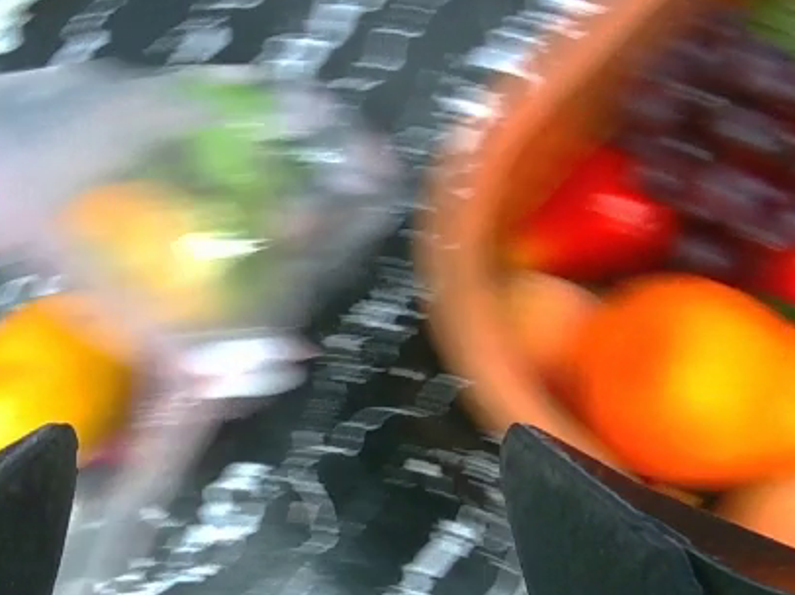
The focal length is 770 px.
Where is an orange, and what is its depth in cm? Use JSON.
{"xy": [711, 394], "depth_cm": 25.1}
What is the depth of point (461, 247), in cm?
23.6
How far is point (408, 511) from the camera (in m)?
0.386
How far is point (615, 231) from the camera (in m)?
0.329
